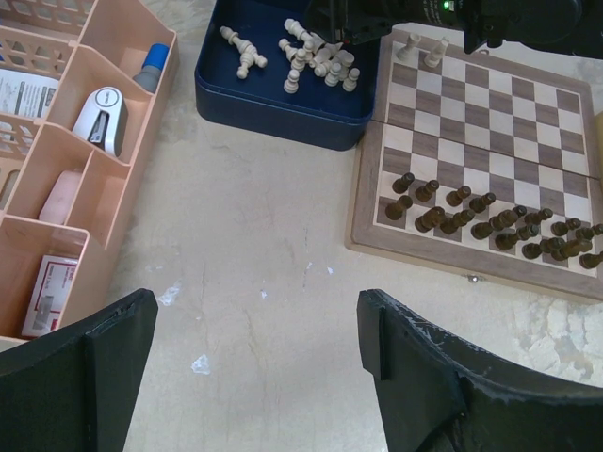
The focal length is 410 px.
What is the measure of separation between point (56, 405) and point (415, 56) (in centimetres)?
51.5

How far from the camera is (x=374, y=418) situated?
0.371 meters

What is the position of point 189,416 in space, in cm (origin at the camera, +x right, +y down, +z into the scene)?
(-9.6, 16.4, 34.0)

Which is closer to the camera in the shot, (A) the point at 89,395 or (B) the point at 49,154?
(A) the point at 89,395

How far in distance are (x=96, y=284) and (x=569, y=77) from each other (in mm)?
605

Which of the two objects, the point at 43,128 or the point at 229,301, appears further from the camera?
the point at 229,301

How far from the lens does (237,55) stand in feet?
1.546

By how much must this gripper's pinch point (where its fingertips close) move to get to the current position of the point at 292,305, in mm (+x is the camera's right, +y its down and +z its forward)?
(5, 50, 242)

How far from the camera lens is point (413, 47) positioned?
0.498m

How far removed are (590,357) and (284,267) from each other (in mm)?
338

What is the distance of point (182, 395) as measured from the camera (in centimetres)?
34.4

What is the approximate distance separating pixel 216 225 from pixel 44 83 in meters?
0.213

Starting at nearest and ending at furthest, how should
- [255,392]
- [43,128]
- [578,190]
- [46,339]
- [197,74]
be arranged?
[46,339] < [43,128] < [255,392] < [197,74] < [578,190]

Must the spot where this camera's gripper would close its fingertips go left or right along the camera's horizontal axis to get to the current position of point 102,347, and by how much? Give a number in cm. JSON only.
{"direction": "left", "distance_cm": 3.5}

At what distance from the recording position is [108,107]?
1.182ft

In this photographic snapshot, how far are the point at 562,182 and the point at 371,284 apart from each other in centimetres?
26.0

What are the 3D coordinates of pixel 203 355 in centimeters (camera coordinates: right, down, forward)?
(-8.8, 11.6, 35.8)

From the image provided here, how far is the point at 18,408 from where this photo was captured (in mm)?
67

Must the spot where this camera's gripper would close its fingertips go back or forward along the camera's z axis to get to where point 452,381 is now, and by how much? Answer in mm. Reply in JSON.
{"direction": "back", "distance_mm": 71}

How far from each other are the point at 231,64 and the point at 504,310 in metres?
0.405

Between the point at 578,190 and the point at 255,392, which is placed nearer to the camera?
the point at 255,392

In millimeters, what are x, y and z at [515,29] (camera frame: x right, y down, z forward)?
(133, -122, 258)

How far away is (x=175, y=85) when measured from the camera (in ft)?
1.458

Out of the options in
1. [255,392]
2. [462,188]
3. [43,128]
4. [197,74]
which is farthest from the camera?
[462,188]

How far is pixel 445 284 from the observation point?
0.430m

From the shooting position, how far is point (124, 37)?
1.381 feet

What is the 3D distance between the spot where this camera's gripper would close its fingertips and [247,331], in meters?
0.240
